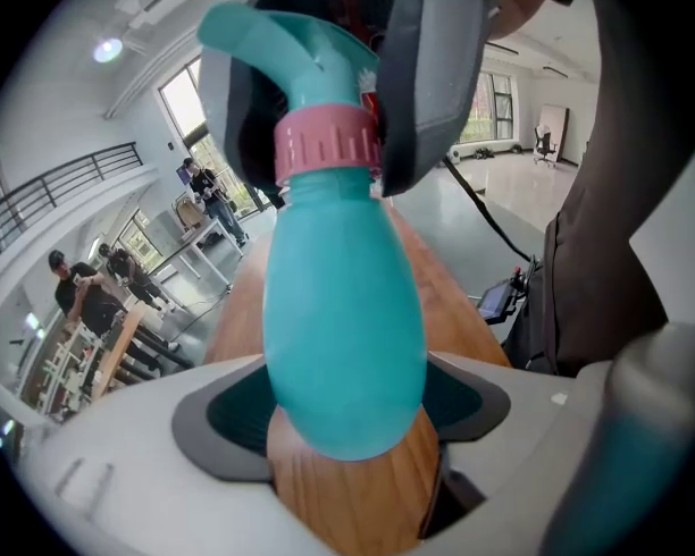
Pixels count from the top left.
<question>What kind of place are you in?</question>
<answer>I'm in a bright, spacious indoor room with white walls, large windows and a railed balcony.</answer>
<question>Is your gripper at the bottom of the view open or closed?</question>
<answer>It is open, with its two fingers spread apart.</answer>
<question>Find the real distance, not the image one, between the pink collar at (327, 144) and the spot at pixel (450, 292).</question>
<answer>30.6 centimeters</answer>
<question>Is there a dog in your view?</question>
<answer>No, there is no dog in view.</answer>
